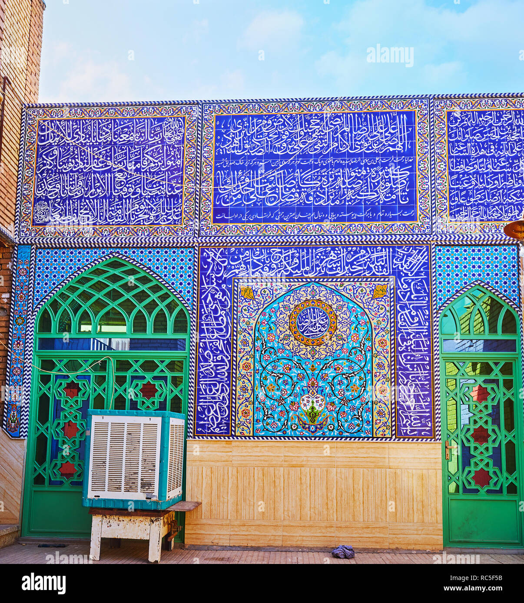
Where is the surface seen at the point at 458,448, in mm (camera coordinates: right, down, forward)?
(2133, 1600, 6457)

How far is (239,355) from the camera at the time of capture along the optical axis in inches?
259

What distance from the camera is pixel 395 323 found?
21.5 feet

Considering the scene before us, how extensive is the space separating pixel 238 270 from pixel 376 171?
1975mm

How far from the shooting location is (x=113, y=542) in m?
6.30

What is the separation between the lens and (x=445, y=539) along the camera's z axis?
6285mm

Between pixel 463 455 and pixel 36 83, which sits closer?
pixel 463 455

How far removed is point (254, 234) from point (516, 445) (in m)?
3.68

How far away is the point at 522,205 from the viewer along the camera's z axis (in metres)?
6.74

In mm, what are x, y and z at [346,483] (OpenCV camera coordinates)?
(902, 1931, 6320)

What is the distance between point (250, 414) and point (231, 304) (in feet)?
4.06

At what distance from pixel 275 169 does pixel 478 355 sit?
3104 millimetres

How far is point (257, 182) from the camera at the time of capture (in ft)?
22.8

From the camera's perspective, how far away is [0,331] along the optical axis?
6.86 m

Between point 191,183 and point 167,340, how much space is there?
186 cm

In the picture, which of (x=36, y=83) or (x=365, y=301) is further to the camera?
(x=36, y=83)

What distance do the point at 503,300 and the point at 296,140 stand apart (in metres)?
2.99

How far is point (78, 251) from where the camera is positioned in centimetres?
693

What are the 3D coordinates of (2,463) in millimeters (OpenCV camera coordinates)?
(-2885, 1811, 6625)

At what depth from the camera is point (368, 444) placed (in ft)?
20.8
